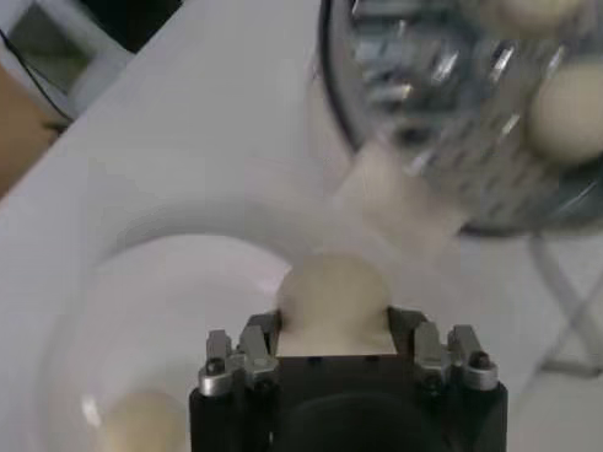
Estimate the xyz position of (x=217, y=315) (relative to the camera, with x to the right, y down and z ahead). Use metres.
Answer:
(-0.090, 0.097, 0.444)

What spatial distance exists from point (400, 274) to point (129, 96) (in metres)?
0.363

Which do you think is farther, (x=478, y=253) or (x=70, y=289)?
(x=478, y=253)

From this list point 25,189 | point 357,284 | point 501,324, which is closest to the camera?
point 357,284

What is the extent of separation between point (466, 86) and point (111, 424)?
0.474 m

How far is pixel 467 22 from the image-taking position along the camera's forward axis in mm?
323

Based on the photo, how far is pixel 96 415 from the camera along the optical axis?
42.7 cm

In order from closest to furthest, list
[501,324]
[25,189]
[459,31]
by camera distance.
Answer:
[459,31], [25,189], [501,324]

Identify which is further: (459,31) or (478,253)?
(478,253)

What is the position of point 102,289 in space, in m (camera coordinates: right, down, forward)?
(-0.202, 0.065, 0.422)

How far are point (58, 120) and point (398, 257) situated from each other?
1.046m

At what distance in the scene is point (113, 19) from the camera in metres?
0.901

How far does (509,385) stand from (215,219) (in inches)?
16.31

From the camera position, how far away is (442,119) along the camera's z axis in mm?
323

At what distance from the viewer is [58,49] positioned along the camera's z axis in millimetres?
1006

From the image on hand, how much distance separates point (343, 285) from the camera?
22.5 cm

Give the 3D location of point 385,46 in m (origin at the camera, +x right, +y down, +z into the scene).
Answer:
(0.067, -0.143, 0.319)

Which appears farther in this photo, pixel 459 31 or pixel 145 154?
pixel 145 154

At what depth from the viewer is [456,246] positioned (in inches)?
19.24

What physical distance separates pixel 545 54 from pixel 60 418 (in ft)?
1.877

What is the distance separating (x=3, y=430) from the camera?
418 millimetres

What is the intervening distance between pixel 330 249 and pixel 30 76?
0.876 metres

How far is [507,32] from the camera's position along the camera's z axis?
0.323 m
